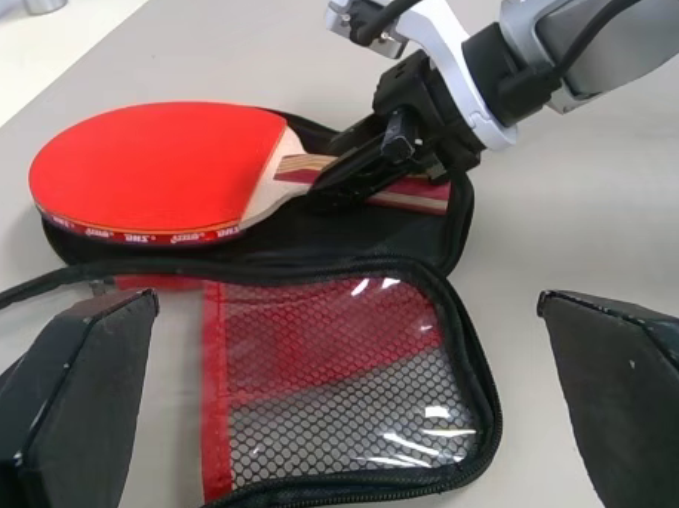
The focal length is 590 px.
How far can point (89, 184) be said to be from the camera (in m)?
0.34

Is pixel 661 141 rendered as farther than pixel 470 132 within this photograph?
Yes

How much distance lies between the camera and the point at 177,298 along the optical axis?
0.30m

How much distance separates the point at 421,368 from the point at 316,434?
0.06 m

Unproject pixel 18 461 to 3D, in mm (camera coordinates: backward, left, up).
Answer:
(-56, 32, -21)

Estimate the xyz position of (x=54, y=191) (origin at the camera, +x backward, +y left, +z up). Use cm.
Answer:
(-32.9, 16.6, 3.6)

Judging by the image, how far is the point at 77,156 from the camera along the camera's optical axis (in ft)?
1.18

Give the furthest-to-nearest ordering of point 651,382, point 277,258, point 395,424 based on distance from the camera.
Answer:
point 277,258 > point 395,424 > point 651,382

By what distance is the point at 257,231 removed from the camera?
0.33 meters

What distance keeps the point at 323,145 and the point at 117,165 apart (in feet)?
0.43

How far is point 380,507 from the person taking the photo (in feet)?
0.72

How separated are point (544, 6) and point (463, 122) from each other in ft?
0.19

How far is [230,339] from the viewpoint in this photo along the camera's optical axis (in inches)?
10.69

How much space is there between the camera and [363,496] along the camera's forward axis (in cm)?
21.0

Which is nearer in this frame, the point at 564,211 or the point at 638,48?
the point at 638,48

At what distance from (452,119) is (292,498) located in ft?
0.58

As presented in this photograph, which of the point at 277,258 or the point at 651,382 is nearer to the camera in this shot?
the point at 651,382

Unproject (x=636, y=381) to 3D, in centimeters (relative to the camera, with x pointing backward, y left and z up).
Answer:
(-7.8, -3.9, -1.7)

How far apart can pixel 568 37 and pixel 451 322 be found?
13.0cm

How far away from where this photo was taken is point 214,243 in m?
0.32

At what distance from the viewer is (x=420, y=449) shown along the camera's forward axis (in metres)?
0.23

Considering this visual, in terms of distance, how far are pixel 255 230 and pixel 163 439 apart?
12.9 centimetres

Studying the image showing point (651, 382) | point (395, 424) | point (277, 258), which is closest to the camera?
point (651, 382)
